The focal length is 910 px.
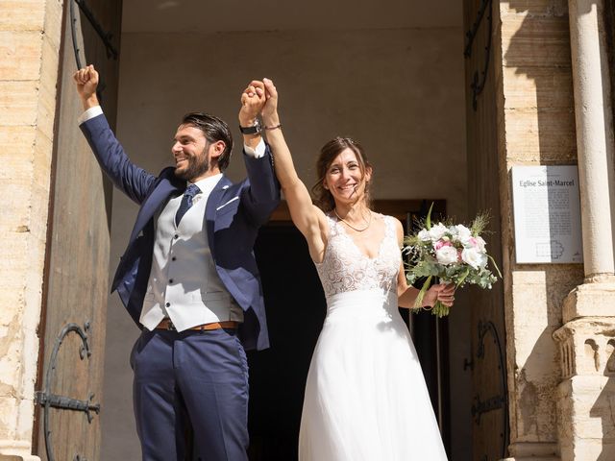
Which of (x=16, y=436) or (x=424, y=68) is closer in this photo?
(x=16, y=436)

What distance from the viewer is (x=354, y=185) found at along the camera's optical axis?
13.3ft

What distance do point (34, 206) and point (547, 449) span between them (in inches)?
109

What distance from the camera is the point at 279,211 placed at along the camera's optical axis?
24.9ft

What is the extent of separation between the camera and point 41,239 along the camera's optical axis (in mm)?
4590

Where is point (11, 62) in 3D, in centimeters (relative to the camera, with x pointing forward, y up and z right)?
(468, 86, -152)

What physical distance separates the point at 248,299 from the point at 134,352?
0.49 metres

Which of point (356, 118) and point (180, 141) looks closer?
point (180, 141)

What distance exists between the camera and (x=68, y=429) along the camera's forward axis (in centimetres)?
483

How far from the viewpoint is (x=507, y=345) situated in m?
4.61

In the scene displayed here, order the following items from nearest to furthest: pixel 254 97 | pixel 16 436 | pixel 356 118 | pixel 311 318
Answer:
pixel 254 97 → pixel 16 436 → pixel 356 118 → pixel 311 318

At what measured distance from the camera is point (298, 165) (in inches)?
299

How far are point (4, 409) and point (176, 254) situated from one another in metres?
1.32

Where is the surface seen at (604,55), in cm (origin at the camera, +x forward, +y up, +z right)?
(468, 90, 153)

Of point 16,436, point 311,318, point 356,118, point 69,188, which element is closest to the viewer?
point 16,436

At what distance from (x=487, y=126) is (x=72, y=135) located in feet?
7.80

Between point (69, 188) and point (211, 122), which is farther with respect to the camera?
point (69, 188)

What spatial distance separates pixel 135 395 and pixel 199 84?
4780 mm

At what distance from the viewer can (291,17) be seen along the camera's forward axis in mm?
7734

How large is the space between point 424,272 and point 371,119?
4.07m

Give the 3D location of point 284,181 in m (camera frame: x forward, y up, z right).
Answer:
(3.64, 0.20, -0.09)

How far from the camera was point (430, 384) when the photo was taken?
22.9 feet

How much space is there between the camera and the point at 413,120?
7.65 meters
